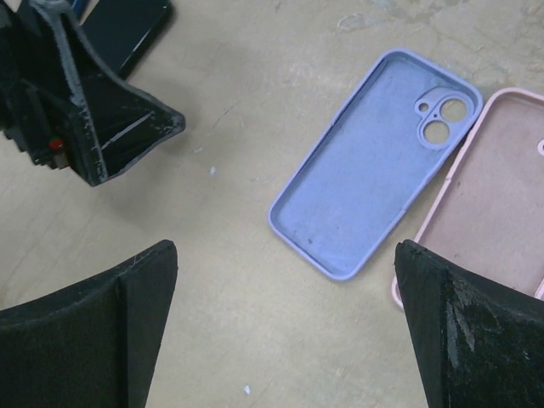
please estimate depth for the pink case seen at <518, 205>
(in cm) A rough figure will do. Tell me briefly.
Somewhere near 22 cm.

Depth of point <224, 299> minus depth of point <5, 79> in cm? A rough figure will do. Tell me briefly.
Point <224, 299> sits 8 cm further back.

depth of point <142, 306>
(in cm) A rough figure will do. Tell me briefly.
It's 12 cm away.

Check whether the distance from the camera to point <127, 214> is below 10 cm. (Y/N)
N

